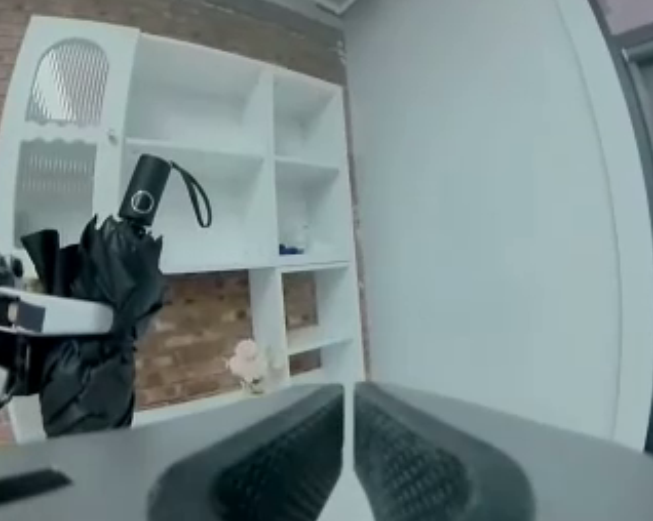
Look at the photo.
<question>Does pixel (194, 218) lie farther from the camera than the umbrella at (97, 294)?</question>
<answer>Yes.</answer>
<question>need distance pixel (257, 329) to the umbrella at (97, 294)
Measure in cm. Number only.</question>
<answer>83.3</answer>
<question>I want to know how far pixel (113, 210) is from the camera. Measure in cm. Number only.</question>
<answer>63.2</answer>
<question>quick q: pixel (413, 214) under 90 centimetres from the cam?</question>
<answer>No.</answer>
